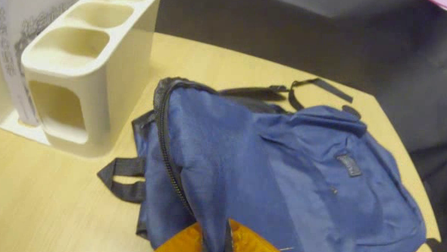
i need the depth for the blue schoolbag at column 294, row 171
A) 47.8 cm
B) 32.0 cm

B

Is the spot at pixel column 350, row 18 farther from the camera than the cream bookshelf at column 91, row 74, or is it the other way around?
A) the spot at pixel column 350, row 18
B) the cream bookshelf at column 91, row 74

A

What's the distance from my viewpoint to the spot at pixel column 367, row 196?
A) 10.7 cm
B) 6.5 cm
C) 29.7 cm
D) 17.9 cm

C

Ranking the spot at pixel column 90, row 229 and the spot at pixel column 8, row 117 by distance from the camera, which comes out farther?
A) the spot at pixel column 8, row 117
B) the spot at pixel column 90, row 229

A

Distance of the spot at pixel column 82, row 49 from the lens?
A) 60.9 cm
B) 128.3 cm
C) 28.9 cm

C

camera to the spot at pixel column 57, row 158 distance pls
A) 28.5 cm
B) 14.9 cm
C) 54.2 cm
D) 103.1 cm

A

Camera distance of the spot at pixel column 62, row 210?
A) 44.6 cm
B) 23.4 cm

B

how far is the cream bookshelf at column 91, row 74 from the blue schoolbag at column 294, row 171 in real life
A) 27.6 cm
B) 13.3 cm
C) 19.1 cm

A

